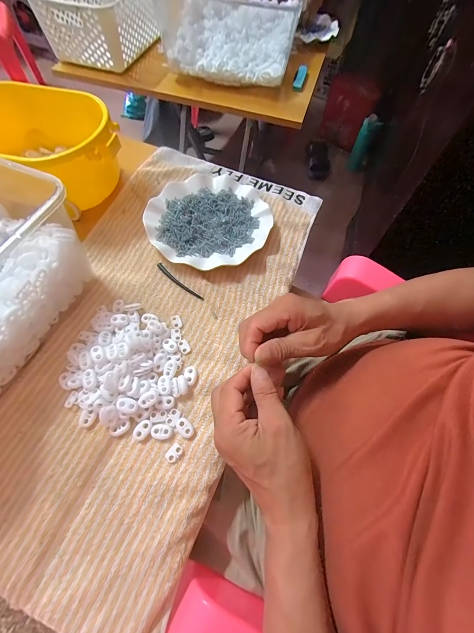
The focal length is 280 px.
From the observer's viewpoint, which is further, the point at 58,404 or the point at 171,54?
the point at 171,54

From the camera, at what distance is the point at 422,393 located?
24.3cm

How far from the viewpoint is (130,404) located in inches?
11.81

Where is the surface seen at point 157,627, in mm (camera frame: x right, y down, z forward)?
(-70, 272, 243)

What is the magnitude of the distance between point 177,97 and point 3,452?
72.1 centimetres

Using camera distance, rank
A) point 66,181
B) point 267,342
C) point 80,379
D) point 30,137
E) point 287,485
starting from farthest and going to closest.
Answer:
point 30,137 → point 66,181 → point 80,379 → point 267,342 → point 287,485

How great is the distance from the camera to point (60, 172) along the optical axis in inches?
14.29

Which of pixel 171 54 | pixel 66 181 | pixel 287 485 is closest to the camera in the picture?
pixel 287 485

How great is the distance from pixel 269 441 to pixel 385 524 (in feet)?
0.320

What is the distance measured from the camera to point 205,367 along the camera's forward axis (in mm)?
339

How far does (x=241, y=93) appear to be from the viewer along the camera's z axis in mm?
633

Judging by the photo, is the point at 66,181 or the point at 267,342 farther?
the point at 66,181

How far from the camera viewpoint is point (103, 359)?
31.4cm

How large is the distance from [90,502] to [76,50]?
0.888 m

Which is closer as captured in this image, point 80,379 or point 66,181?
point 80,379

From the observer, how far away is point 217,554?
0.306 m

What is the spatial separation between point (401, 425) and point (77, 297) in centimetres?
38.5

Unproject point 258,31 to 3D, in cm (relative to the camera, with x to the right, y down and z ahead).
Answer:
(5.1, -68.4, 66.7)

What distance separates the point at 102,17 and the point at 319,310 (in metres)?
0.736

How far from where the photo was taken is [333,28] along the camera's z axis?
79.6 centimetres

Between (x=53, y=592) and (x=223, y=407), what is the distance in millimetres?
221

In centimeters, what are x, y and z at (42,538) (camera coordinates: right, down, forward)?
(-18.4, 20.9, 26.2)

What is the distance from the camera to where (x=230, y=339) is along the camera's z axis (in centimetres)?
35.4
